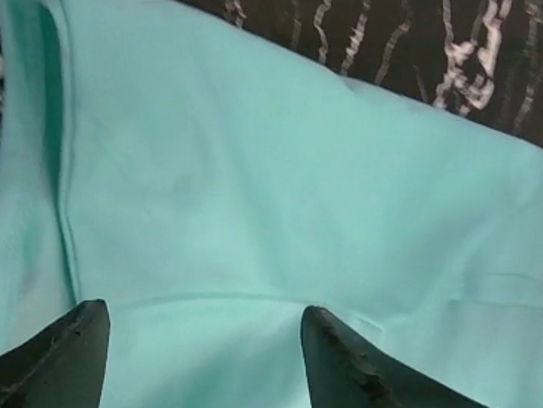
### Could you tell me how far to the left or right the turquoise cloth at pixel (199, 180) is from the fingers?
left by 0.4 centimetres

### Estimate how much forward motion is left before the fingertips draw even with the turquoise cloth.
9.8 centimetres

